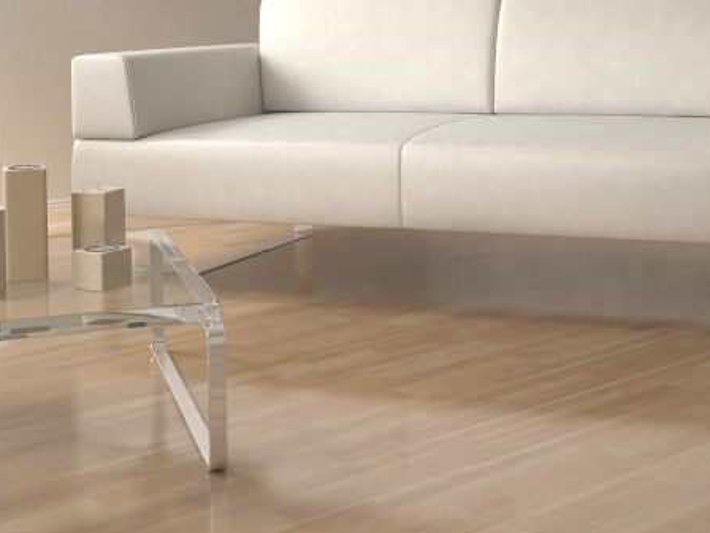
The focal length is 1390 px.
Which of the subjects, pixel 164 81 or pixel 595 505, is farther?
pixel 164 81

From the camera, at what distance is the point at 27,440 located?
2.37 m

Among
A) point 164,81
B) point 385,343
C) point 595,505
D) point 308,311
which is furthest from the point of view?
point 164,81

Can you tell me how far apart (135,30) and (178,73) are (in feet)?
5.61

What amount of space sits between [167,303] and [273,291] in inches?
51.6

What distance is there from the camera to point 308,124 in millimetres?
3391

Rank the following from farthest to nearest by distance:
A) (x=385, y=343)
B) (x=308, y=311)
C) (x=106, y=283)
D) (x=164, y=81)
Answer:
(x=164, y=81) → (x=308, y=311) → (x=385, y=343) → (x=106, y=283)

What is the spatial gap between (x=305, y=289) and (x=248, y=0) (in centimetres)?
231

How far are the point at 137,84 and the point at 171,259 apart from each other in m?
1.00

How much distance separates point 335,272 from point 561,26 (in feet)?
2.84

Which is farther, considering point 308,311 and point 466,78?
point 466,78

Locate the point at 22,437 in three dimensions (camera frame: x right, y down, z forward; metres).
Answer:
(-0.54, 0.27, 2.39)

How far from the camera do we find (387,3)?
12.3 ft

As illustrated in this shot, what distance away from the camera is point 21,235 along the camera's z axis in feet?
7.66

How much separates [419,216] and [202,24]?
2.51 meters

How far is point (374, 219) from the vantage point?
3146mm

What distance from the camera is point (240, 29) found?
5.46 m

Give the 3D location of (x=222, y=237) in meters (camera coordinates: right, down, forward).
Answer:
(-0.39, -0.09, 4.25)

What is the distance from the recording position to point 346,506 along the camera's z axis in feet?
6.61

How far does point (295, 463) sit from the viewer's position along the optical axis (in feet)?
7.22

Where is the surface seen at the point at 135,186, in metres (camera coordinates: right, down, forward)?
(-0.53, -0.20, 3.40)

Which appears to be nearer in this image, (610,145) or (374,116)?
(610,145)

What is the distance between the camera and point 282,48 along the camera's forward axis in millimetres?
3871
